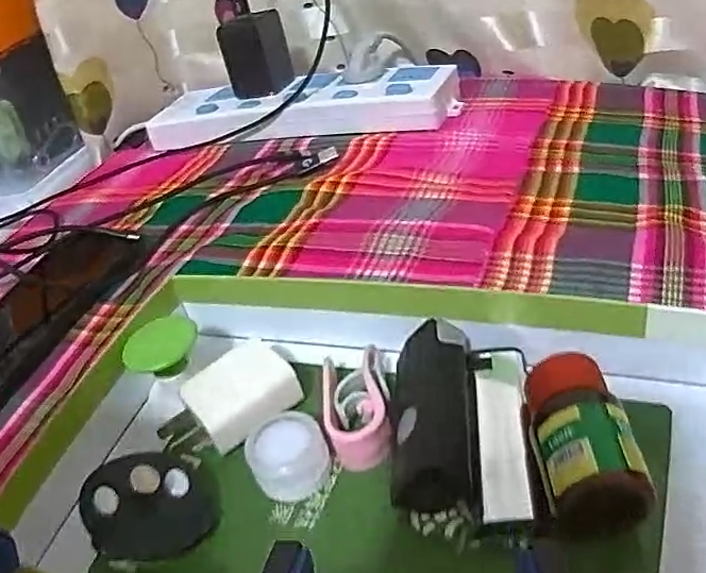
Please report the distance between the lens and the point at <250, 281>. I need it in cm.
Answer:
Roughly 26.8 cm
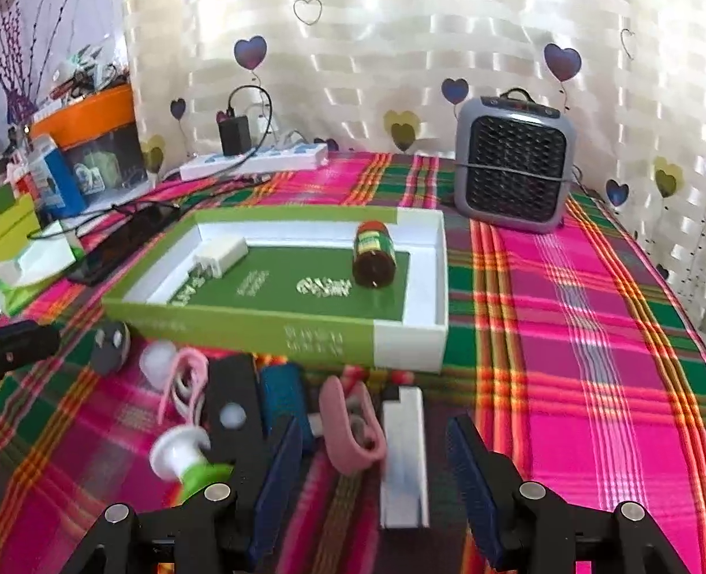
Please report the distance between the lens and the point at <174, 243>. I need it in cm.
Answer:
Roughly 30.1 cm
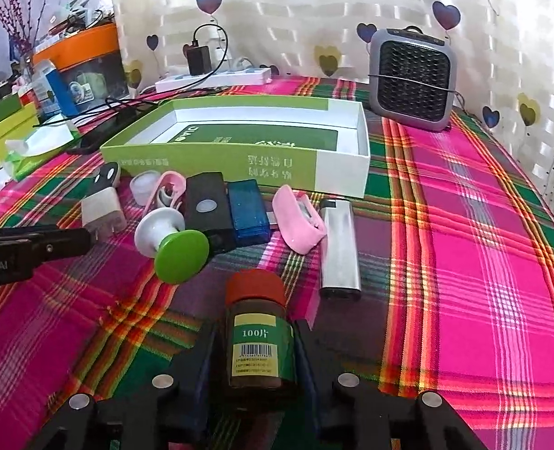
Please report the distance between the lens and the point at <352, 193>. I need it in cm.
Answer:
Roughly 20.3 cm
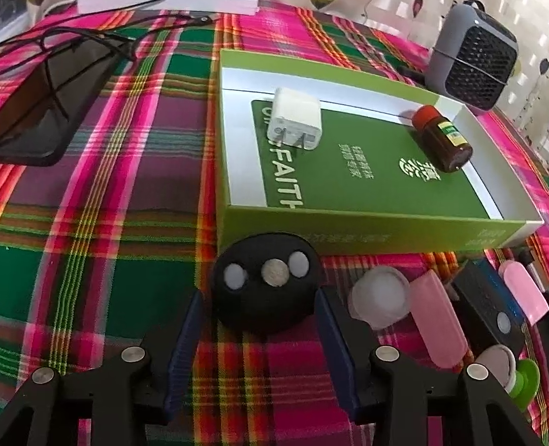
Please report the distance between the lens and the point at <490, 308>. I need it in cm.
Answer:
Roughly 13.4 cm
